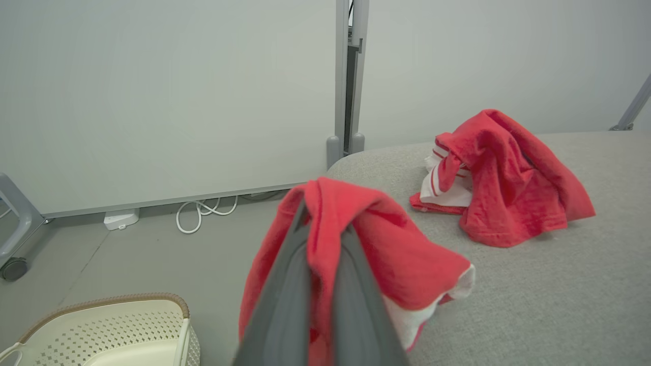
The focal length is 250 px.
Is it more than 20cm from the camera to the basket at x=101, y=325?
Yes.

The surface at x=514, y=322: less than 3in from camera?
No.

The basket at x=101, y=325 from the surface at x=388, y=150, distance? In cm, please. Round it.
63cm.

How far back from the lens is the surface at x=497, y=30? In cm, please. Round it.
61cm.

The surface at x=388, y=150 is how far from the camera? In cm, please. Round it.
45cm.

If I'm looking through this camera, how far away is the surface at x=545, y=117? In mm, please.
794mm.

